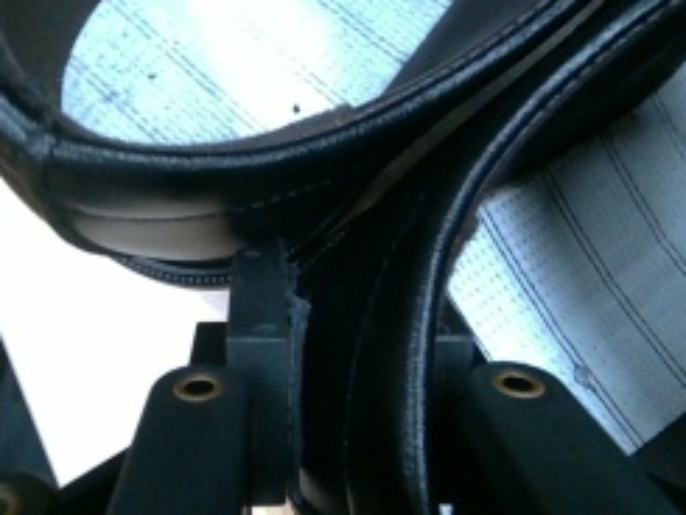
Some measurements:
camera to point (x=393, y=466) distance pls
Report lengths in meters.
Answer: 0.075 m
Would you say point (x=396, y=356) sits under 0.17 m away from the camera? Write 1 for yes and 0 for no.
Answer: 1
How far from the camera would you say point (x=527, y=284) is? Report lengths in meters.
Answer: 0.169 m
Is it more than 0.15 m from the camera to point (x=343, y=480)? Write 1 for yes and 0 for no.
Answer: 0
